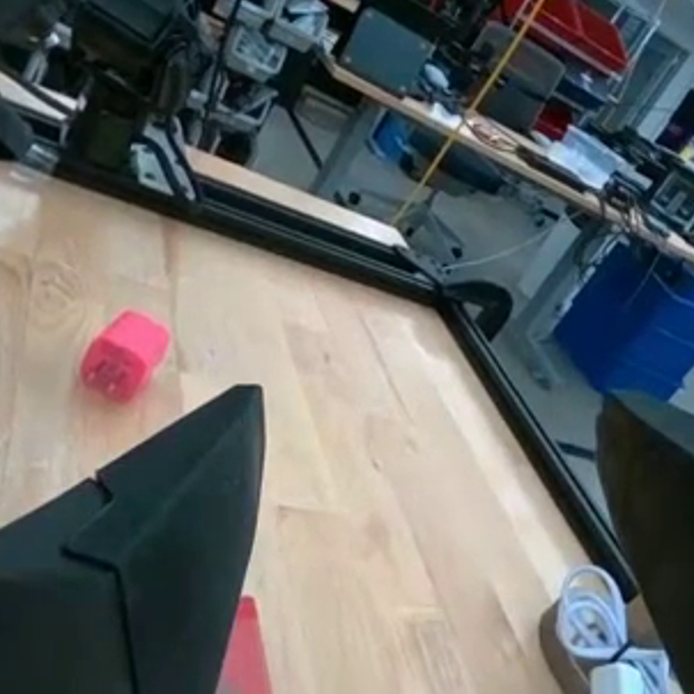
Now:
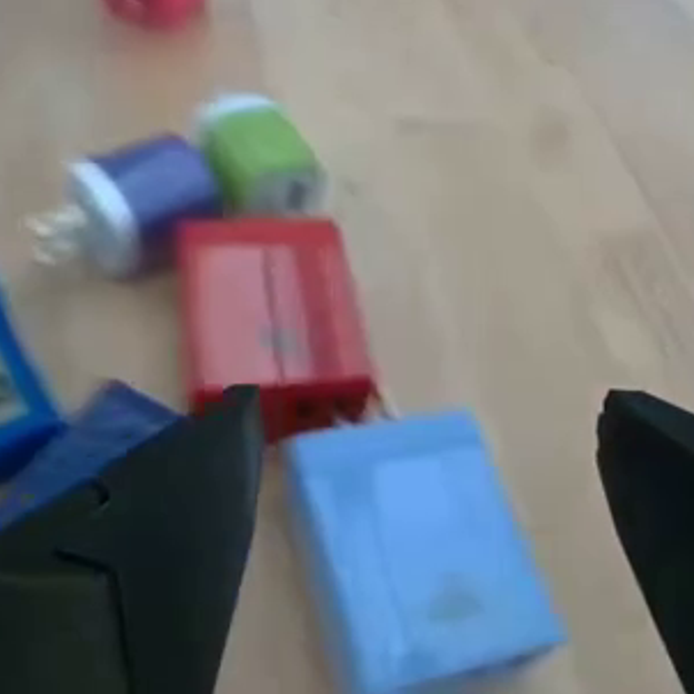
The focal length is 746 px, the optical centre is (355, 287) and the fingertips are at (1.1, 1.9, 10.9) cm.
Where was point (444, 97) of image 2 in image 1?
[308, 489]
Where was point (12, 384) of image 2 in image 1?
out of view
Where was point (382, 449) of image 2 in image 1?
out of view
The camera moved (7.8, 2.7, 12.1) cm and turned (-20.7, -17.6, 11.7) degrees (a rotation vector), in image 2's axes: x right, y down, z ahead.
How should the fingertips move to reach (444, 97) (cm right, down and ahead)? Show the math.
Same point in image 1: (308, 489)
Lens distortion: small
Without the rotation = (308, 489) rotated by (20.7, 17.6, -11.7) degrees = (555, 198)
Shift in x = 555 - 444 = 111 px
Pixels from centre = 555 - 355 = 200 px
Depth = (focal length * move right - pixels from centre * move ahead) / shift = (746 * 7.8 - 200 * 12.1) / 111 = (5818.8 - 2420) / 111 = 3398.8 / 111 = 30.6 cm
Right of the camera = (x - centre x) * depth / focal length = (444 - 355) * 30.6 / 746 = 3.7 cm
Down from the camera = (y - centre y) * depth / focal length = (97 - 287) * 30.6 / 746 = -7.8 cm
Offset = (right, down, depth) - fingertips = (3.7, -7.8, 30.6) - (1.1, 1.9, 10.9) = (2.6, -9.7, 19.7) cm
Would the fingertips close on that exact spot? no
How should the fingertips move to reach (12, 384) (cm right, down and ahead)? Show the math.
Same point in image 1: out of view, so can't triangulate
Estimated depth: about 17.8 cm
Right of the camera = (x - centre x) * depth / focal length = (12 - 355) * 17.8 / 746 = -8.2 cm
Down from the camera = (y - centre y) * depth / focal length = (384 - 287) * 17.8 / 746 = 2.3 cm
Offset = (right, down, depth) - fingertips = (-8.2, 2.3, 17.8) - (1.1, 1.9, 10.9) = (-9.3, 0.4, 6.9) cm
Would the fingertips close on that exact spot? no
